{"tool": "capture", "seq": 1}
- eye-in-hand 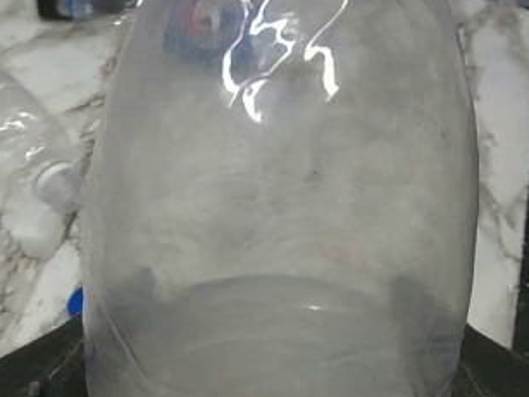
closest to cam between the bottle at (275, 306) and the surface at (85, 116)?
bottle at (275, 306)

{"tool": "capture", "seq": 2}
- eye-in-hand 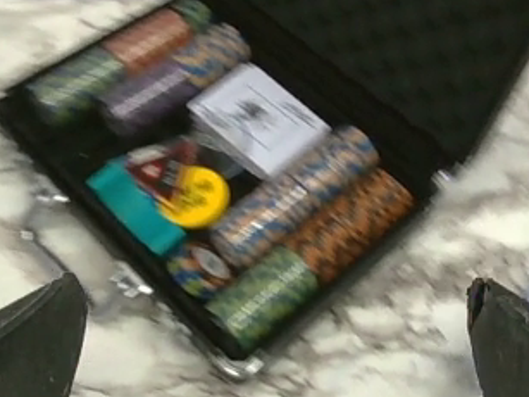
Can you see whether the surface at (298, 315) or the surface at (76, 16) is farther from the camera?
surface at (76, 16)

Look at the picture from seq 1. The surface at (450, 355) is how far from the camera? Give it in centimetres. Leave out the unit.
9.3

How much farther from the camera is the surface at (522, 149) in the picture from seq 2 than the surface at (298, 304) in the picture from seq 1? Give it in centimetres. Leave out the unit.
47.9

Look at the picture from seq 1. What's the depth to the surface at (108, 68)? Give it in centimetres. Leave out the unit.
57.9

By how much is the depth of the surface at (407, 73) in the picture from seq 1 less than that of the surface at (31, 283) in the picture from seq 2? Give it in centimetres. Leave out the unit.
40.3

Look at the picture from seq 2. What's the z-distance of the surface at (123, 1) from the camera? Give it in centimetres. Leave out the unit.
64.8

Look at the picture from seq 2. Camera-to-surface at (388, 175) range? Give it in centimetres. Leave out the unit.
49.1

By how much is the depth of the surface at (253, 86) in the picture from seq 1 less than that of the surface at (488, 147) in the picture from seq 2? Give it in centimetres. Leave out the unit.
48.2

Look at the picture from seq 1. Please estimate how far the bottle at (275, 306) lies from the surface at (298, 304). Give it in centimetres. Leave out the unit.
0.3

